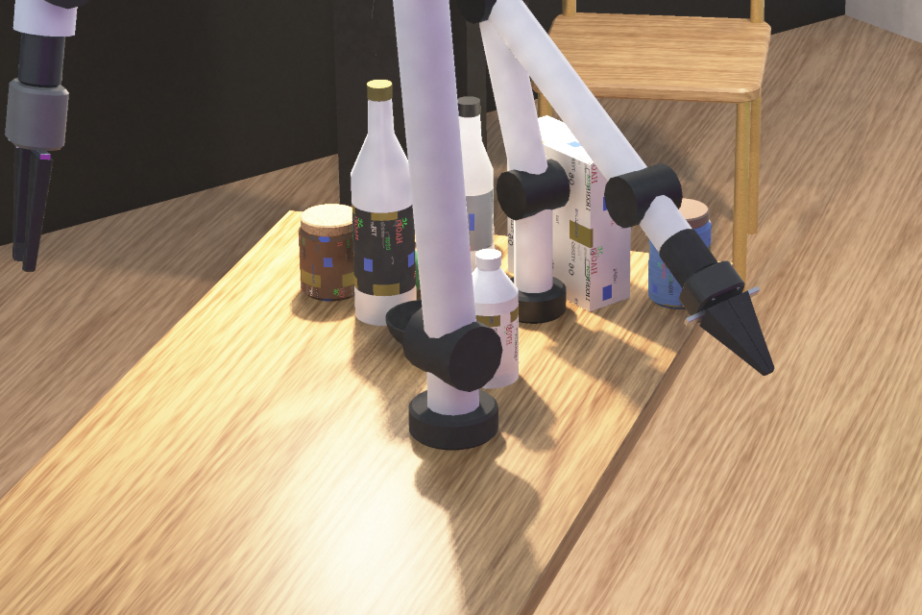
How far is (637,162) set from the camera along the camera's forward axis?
331.1cm

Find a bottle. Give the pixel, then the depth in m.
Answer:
(381,215), 3.473 m

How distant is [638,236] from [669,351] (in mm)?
2533

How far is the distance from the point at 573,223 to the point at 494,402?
0.362 meters

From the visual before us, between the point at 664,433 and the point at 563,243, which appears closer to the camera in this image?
the point at 563,243

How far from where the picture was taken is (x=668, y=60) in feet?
18.382

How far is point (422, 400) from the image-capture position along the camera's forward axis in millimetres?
3268

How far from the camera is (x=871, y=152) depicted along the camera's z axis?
639.2cm

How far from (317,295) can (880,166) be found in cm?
294.4

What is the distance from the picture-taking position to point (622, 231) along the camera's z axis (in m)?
3.551

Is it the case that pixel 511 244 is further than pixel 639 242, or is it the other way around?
pixel 639 242

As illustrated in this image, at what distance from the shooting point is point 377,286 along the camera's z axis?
3.513m

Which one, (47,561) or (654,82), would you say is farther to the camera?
(654,82)

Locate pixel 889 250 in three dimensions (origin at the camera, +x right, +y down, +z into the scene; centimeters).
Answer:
(87.7, -11.7, 589.7)

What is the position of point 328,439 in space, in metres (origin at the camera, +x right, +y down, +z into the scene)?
(-0.149, 0.149, 3.259)

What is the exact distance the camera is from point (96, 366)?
545.3cm

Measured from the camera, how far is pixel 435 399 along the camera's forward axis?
3.233m

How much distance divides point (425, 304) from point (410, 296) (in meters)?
0.352
